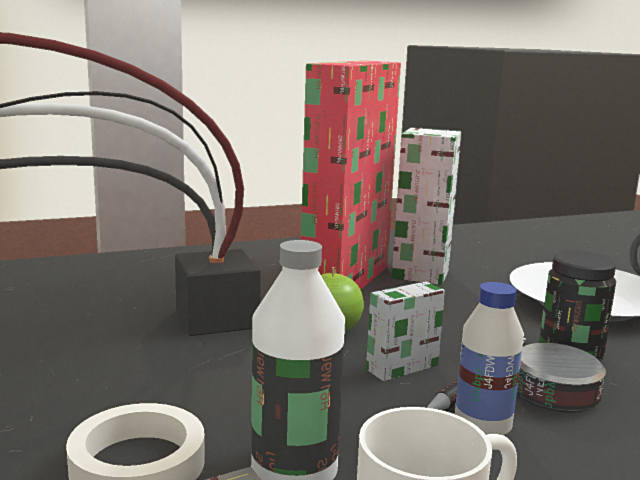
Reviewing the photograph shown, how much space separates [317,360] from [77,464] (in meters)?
0.19

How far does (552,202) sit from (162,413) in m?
1.90

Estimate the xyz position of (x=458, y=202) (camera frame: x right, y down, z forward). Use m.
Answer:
(0.453, -0.123, 2.301)

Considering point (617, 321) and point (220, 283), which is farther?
point (617, 321)

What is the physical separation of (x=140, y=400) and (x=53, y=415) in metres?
0.07

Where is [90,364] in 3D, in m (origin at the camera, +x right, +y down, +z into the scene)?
(-0.232, 0.126, 0.710)

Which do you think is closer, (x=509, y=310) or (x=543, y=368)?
(x=509, y=310)

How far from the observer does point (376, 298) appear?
68.9 cm

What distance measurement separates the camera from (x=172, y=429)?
1.896ft

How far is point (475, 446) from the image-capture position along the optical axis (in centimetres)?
46.3

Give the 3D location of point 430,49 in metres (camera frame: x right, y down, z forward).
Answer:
(0.375, -0.647, 2.388)

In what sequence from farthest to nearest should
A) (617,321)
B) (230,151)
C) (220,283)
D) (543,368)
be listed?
(617,321)
(220,283)
(230,151)
(543,368)

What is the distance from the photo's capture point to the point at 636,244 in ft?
3.20

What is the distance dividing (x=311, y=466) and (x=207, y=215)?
0.36 metres

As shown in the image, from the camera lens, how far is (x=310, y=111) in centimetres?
82.8

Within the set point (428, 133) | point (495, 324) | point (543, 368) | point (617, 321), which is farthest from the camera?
point (428, 133)

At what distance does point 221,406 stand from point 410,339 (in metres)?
0.20

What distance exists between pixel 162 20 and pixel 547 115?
170.9 centimetres

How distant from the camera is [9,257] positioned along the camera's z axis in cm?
394.0

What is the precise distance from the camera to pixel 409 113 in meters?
2.55

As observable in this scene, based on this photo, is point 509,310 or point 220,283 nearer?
point 509,310

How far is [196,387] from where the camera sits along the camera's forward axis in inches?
26.45

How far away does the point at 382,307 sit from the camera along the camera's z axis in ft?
2.24
